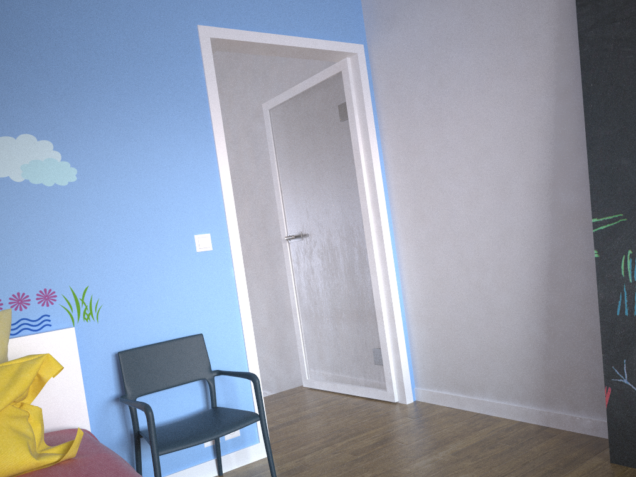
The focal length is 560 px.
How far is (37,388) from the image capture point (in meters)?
1.69

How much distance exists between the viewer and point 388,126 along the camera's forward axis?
3260 millimetres

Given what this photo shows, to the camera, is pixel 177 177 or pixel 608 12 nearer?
pixel 608 12

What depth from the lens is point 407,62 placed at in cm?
309

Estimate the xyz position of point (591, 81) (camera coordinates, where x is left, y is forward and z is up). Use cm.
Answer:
(-106, 218, 61)

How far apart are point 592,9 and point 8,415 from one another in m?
2.46

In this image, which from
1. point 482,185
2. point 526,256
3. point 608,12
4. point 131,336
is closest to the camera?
point 608,12

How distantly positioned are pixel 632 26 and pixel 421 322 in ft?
5.83

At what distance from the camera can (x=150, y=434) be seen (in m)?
1.96

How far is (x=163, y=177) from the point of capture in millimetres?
2558

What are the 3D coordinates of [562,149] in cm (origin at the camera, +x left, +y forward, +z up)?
(-105, 240, 38)

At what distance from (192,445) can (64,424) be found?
0.52 metres

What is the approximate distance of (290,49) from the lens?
3.07 m

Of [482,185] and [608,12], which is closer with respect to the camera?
[608,12]

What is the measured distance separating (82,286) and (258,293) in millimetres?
2547

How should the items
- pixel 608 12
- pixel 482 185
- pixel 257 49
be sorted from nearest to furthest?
pixel 608 12
pixel 482 185
pixel 257 49

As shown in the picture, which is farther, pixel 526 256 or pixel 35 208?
pixel 526 256

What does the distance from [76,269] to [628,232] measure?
2.17 meters

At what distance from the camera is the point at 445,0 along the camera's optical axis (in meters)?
2.84

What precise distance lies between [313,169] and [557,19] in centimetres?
173

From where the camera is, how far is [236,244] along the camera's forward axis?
8.91 feet

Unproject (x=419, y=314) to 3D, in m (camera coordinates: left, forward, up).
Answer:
(-0.59, 3.20, -0.44)

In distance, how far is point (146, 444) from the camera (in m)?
2.38
